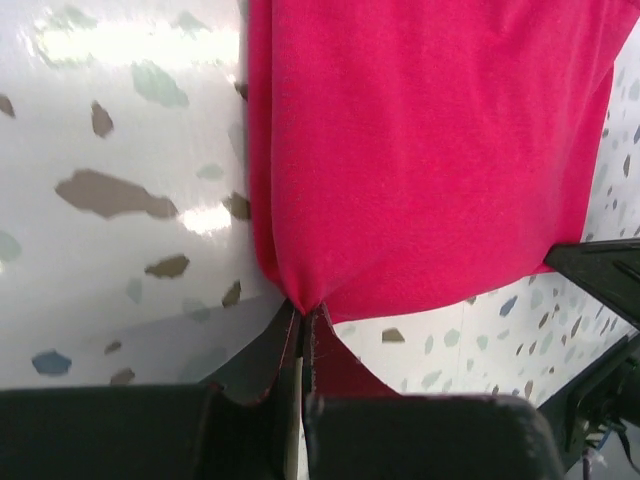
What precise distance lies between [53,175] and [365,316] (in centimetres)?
12.3

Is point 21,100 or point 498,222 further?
point 498,222

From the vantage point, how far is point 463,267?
0.190 metres

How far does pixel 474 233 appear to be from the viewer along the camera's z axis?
0.621ft

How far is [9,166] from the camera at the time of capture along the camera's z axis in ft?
0.311

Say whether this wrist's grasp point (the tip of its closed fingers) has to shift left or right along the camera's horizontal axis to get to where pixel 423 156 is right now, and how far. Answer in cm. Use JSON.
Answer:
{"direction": "right", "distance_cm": 4.9}

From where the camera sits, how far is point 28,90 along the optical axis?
9.3cm

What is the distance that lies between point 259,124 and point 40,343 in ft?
0.298

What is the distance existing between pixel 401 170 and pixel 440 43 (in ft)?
0.176

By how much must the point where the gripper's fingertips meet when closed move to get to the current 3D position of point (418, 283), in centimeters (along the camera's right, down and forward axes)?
(5.0, -0.6, 2.7)

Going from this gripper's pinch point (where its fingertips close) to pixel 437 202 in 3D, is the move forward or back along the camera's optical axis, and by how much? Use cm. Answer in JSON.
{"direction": "forward", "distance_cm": 2.5}

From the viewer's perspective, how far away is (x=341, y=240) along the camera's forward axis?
14.4cm

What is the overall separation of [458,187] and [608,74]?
0.147m

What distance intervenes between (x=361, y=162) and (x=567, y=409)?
36.7cm

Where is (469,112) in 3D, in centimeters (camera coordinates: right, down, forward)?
(6.3, -5.8, 17.2)

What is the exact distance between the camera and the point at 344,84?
135 mm

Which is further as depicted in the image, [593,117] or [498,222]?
[593,117]

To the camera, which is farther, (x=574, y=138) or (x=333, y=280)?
(x=574, y=138)

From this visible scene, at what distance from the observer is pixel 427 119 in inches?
6.34

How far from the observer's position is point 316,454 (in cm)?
3.1

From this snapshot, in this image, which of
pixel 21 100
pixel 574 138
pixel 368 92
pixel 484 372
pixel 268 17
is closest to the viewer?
pixel 21 100

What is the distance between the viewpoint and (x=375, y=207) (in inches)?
5.97

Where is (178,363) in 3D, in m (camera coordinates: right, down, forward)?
(-0.051, 0.042, 0.134)

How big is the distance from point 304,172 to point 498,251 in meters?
0.124

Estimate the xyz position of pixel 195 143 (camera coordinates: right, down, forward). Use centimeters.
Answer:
(-4.0, -3.0, 11.8)

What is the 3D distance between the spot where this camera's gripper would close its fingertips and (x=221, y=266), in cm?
3.5

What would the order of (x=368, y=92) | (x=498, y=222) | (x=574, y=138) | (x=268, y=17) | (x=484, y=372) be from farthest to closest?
(x=484, y=372) → (x=574, y=138) → (x=498, y=222) → (x=368, y=92) → (x=268, y=17)
